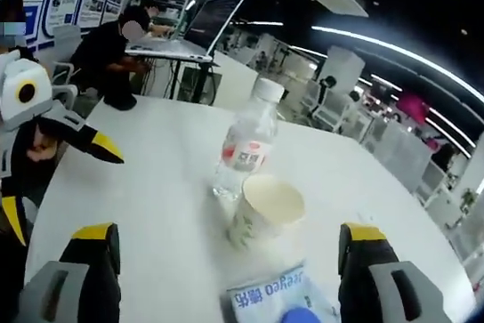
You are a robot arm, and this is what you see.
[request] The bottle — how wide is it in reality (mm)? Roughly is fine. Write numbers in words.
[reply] Fifty-five millimetres
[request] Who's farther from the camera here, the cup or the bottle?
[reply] The bottle
